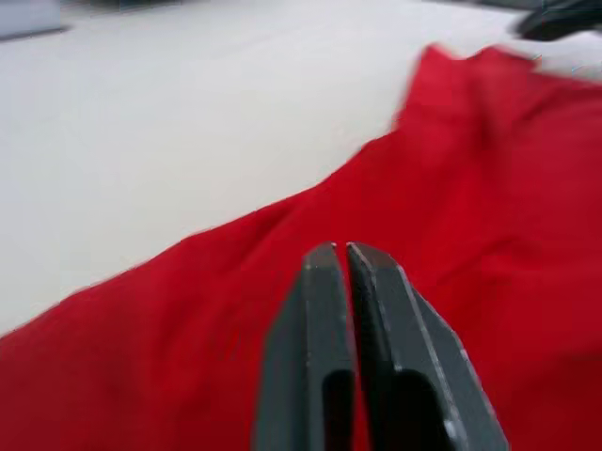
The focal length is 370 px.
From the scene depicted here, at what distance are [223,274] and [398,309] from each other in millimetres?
72

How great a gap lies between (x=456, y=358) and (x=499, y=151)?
188mm

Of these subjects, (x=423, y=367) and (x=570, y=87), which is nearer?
(x=423, y=367)

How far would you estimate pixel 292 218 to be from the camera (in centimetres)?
14.8

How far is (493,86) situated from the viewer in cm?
27.3

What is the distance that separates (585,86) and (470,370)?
0.317 m

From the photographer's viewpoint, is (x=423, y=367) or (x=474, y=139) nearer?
(x=423, y=367)

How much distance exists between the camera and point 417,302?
2.72 inches

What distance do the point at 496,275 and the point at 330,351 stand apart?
0.106 m

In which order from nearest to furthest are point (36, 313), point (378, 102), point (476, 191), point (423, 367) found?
point (423, 367)
point (36, 313)
point (476, 191)
point (378, 102)

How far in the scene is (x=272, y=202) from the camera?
159 mm

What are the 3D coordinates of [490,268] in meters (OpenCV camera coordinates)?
(0.073, 0.017, 0.142)

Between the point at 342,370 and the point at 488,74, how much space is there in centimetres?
31.0

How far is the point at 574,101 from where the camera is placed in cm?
26.3

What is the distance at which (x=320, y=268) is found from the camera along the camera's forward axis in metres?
0.075

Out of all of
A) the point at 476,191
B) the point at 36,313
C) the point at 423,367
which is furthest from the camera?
the point at 476,191

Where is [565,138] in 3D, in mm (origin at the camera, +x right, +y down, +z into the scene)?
(162, -53, 225)

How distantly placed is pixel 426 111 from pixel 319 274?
205 millimetres

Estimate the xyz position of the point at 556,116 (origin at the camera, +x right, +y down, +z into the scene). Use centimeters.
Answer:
(17.0, -7.2, 24.4)

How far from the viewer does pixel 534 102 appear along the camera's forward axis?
254 mm

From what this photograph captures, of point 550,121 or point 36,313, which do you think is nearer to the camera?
point 36,313

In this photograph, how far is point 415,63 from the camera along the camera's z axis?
1.083 feet

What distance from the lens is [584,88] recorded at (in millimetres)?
277
